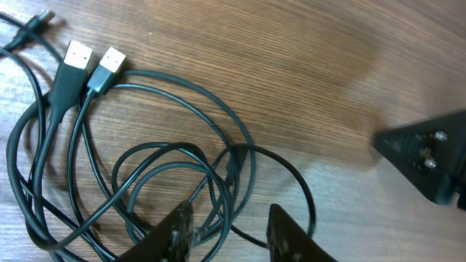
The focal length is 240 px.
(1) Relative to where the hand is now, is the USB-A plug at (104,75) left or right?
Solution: left
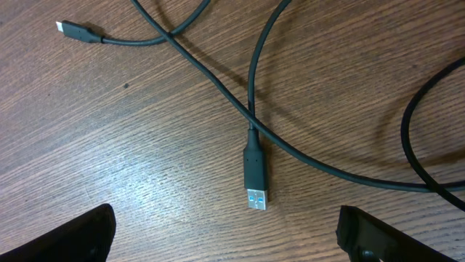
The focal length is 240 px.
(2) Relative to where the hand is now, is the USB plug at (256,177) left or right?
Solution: right
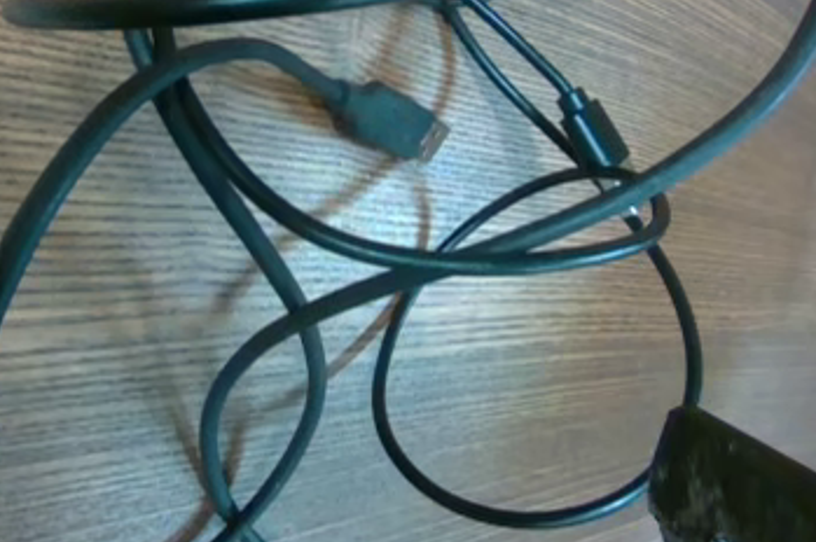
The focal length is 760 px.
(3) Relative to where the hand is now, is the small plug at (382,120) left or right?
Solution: right
